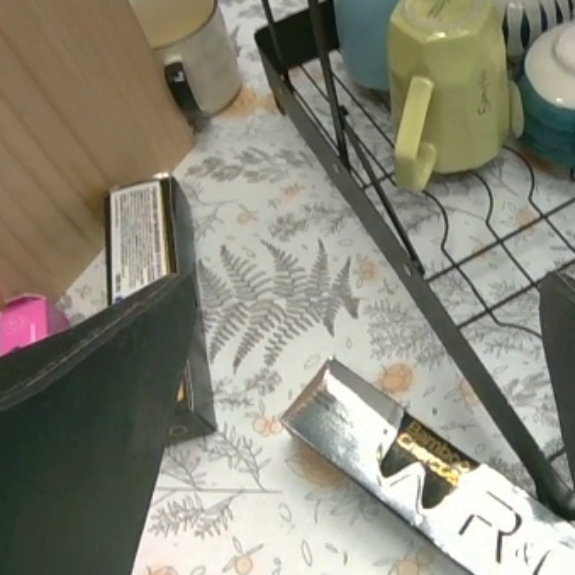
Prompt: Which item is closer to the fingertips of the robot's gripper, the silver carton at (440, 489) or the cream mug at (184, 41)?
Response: the silver carton

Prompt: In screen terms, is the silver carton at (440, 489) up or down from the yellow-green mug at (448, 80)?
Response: down

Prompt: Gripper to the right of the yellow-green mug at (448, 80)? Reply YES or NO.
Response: NO

